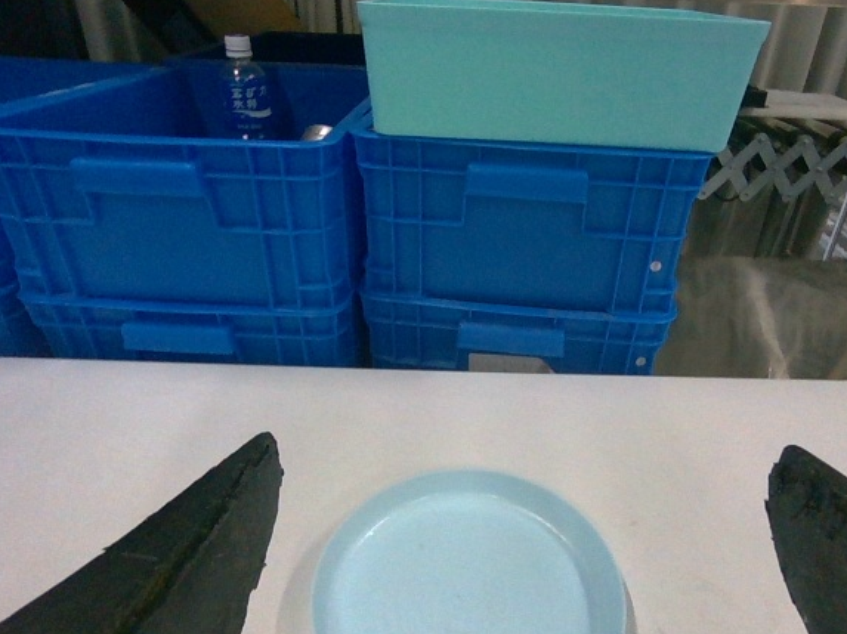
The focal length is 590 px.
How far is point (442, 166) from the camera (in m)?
0.52
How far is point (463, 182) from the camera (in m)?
0.52
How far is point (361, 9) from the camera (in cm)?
45.0
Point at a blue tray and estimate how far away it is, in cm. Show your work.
Pixel: (469, 578)
Opposite edges: (317, 567), (617, 567)
Size in pixels = 617 − 317 = 300 px
Physical size ≈ 18.9 cm
Distance = focal length × physical size ÷ size in pixels = 590 × 18.9 ÷ 300 = 37.2 cm
